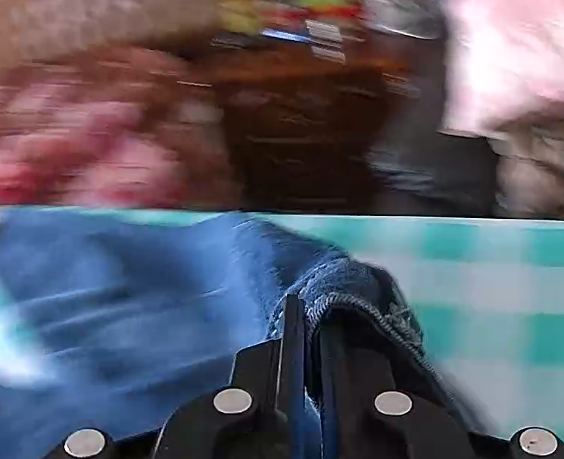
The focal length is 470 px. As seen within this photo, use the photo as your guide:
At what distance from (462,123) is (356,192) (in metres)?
0.627

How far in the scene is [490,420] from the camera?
0.956 feet

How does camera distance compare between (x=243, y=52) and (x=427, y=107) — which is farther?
(x=243, y=52)

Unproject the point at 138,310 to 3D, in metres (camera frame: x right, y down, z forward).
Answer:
(-0.154, 0.087, 0.481)

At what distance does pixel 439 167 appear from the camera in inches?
23.79

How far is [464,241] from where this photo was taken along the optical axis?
443 mm

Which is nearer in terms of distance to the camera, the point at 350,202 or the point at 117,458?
the point at 117,458

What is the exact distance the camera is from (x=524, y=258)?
39.9 centimetres

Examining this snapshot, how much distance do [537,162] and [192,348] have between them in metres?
0.470

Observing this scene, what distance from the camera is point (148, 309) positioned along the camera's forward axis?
1.571 feet

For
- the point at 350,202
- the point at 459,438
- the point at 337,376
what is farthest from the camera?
the point at 350,202

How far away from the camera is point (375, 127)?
1.080m

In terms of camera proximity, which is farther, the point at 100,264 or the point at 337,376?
the point at 100,264

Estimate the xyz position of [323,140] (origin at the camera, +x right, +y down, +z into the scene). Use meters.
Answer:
(0.102, -0.218, 1.136)

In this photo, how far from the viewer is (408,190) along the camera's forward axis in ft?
2.042

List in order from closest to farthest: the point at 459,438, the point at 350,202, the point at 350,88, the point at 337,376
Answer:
the point at 459,438
the point at 337,376
the point at 350,88
the point at 350,202

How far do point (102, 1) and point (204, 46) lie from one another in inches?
18.65

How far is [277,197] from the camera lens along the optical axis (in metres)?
1.288

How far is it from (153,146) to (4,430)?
903 millimetres

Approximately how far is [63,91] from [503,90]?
4.461 feet

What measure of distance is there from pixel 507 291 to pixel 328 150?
0.814 meters

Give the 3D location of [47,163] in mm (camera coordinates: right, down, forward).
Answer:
(-593, -157, 1068)

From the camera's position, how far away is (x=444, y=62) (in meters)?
0.851
